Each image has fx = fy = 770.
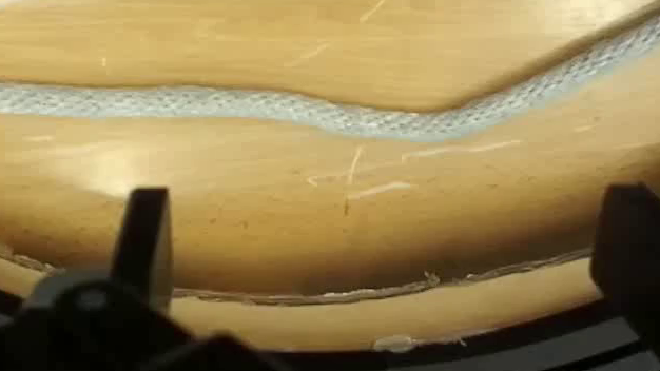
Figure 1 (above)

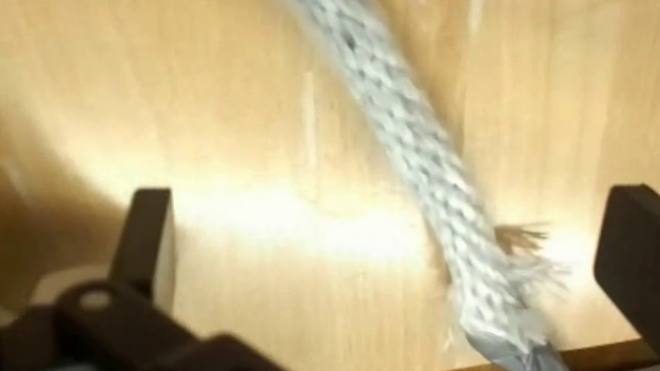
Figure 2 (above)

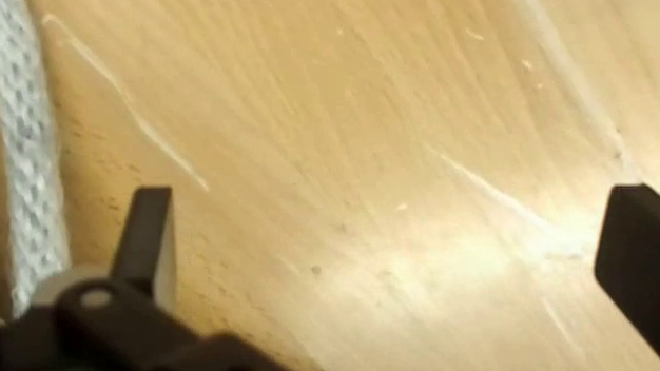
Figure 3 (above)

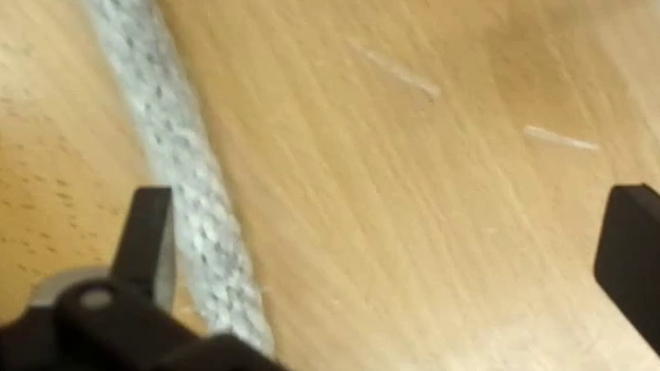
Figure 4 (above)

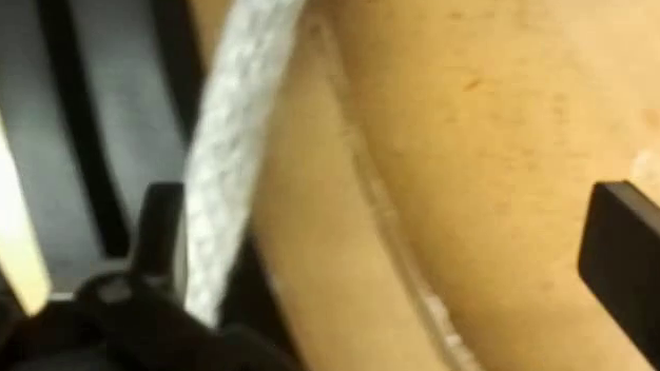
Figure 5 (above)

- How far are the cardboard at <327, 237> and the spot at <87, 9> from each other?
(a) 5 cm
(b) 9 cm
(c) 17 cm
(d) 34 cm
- (b) 9 cm
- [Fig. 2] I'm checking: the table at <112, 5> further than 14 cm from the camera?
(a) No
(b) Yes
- (b) Yes
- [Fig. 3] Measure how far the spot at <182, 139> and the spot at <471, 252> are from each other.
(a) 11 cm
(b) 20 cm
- (a) 11 cm
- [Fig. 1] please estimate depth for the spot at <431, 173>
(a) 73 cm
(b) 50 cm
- (b) 50 cm
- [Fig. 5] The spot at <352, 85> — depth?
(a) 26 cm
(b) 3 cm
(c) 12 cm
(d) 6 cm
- (a) 26 cm
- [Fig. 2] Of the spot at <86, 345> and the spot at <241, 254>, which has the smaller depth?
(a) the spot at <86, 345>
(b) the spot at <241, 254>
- (a) the spot at <86, 345>
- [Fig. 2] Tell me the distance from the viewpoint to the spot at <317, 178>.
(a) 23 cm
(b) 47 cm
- (a) 23 cm
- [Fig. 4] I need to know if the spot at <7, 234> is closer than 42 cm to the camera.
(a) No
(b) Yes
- (b) Yes
